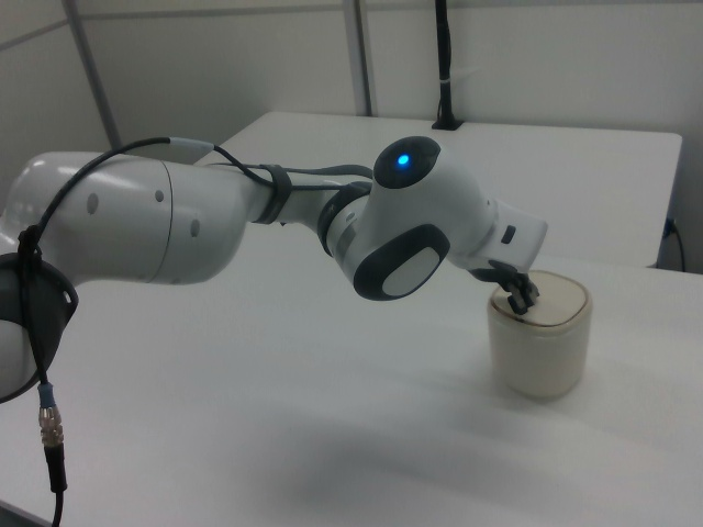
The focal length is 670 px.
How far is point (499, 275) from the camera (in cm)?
80.1
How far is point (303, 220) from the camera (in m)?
0.767
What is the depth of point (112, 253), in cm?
53.0
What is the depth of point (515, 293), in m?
0.829
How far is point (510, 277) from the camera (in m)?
0.812
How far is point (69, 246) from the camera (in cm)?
51.4
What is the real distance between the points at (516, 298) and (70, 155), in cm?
53.8
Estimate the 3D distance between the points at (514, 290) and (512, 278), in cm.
2.1
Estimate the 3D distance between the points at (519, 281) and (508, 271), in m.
0.035
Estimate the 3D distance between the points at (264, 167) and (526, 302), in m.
0.363
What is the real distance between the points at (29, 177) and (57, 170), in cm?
2.3
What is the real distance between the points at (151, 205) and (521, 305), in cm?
48.4
